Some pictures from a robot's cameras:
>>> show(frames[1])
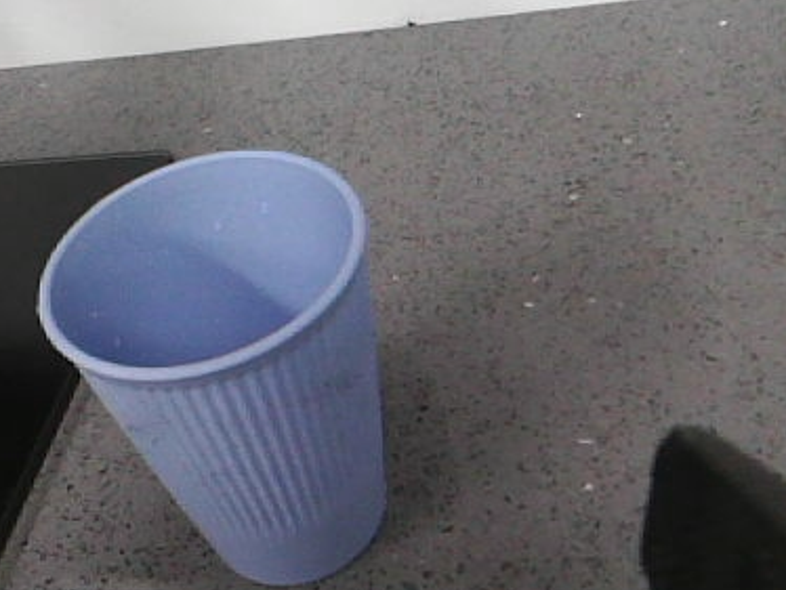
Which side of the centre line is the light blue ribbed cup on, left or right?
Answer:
left
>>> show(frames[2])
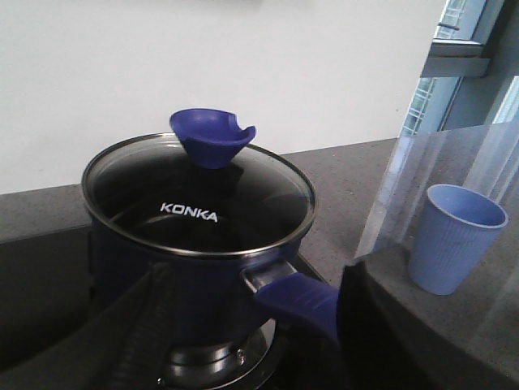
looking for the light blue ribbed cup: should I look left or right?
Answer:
right
